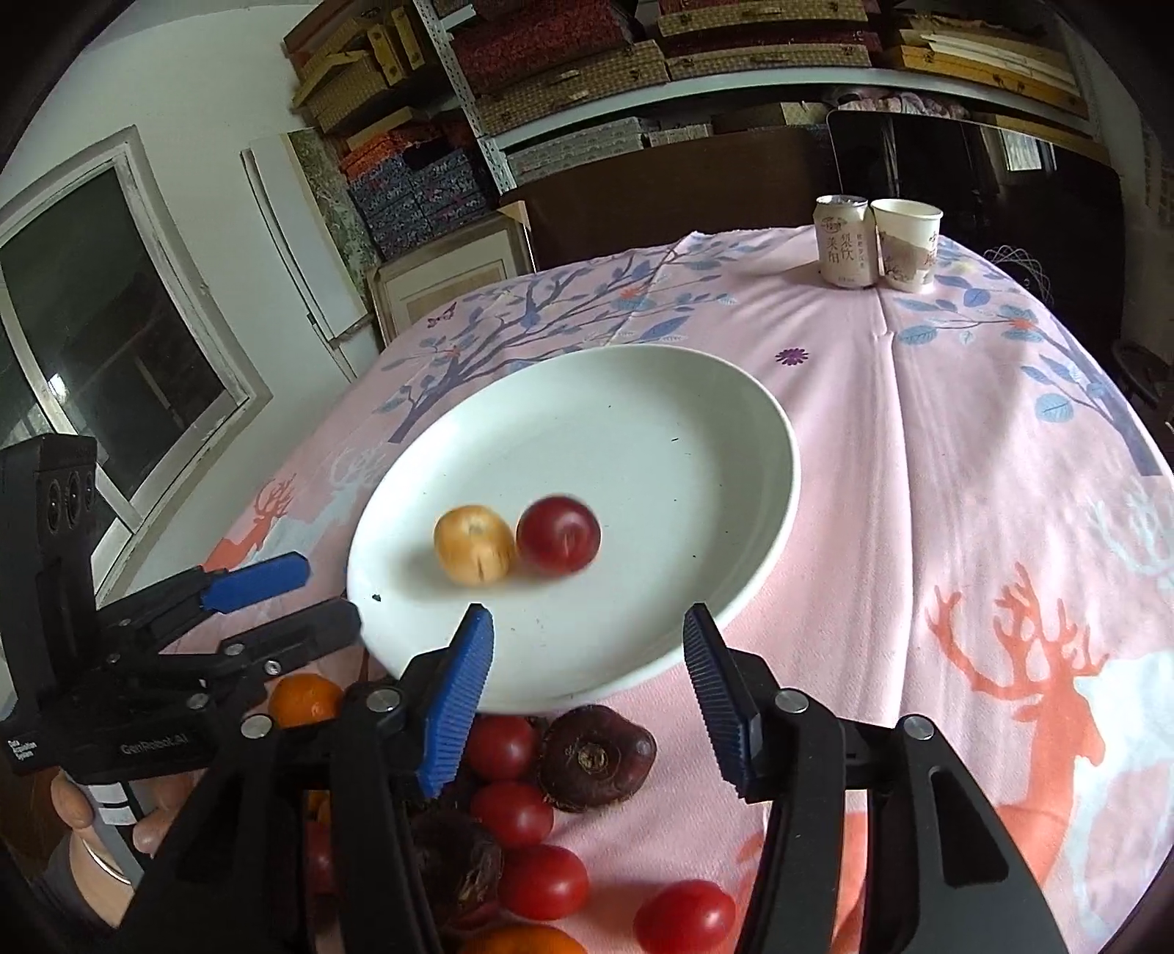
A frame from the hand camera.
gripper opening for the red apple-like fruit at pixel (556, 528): 39 mm
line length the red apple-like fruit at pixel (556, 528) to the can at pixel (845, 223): 386 mm
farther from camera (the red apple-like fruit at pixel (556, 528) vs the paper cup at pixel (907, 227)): The paper cup
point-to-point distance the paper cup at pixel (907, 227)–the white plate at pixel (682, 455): 321 mm
